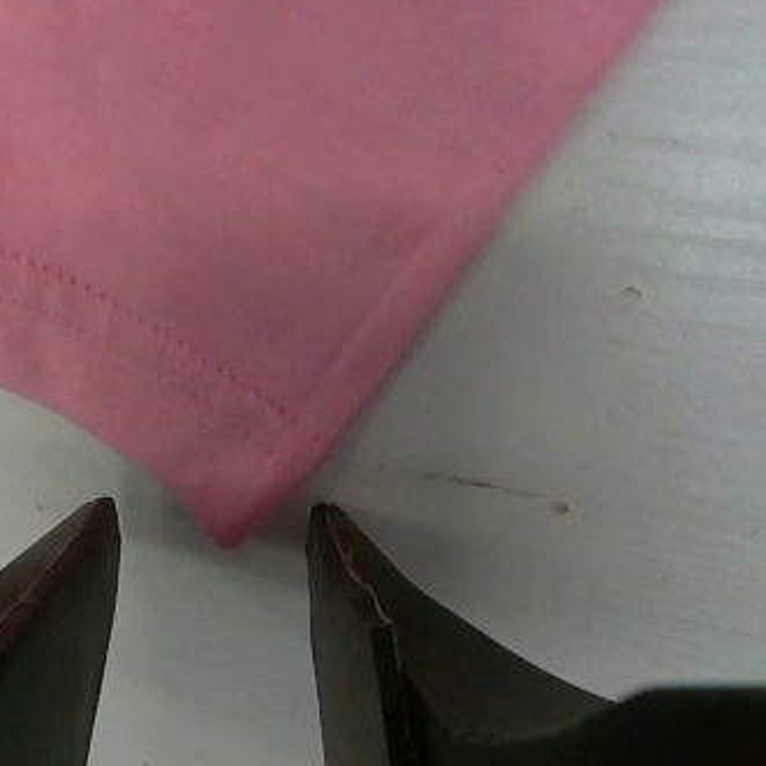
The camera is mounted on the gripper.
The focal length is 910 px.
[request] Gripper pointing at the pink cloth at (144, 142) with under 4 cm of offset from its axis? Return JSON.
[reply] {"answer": false}
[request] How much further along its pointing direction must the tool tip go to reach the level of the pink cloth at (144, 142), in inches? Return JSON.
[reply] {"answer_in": 1.1}
